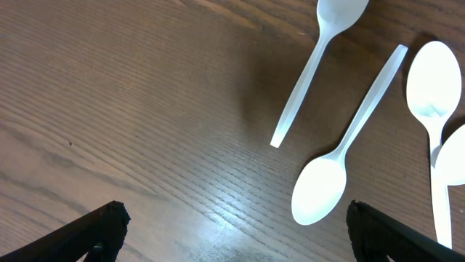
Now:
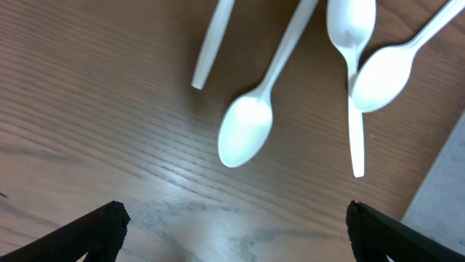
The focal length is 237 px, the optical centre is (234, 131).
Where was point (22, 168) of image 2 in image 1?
[123, 199]
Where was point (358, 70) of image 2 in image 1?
[442, 142]
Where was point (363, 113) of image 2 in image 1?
[449, 186]
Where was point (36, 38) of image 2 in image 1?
[151, 99]
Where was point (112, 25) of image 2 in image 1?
[209, 90]
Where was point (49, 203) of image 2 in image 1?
[136, 233]
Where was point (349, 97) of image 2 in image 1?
[432, 167]
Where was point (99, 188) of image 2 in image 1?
[179, 226]
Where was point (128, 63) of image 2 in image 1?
[217, 121]
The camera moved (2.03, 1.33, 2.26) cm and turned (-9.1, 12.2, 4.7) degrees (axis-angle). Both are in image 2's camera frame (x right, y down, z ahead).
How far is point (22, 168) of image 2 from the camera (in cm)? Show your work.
In image 1: (123, 199)
Lens distortion: small
With the camera's turn undone = (123, 199) rotated by (9.1, -12.2, -4.7) degrees = (65, 178)
Shift in x = 65 − 22 = 43 px
Pixels from centre = 65 − 234 = -169 px
Depth = (focal length × move right − pixels from centre × move ahead) ÷ shift = (237 × 2.03 − (-169) × 2.26) ÷ 43 = (481.11 − (-381.94)) ÷ 43 = 863.05 ÷ 43 = 20.1 cm
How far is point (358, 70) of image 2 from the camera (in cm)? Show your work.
In image 1: (442, 142)
Lens distortion: small
With the camera's turn undone = (442, 142) rotated by (9.1, -12.2, -4.7) degrees = (366, 92)
Shift in y = 92 − 70 = 22 px
Pixels from centre = 92 − 131 = -39 px
Depth = (focal length × move down − pixels from centre × move ahead) ÷ shift = (237 × 1.33 − (-39) × 2.26) ÷ 22 = (315.21 − (-88.14)) ÷ 22 = 403.35 ÷ 22 = 18.3 cm
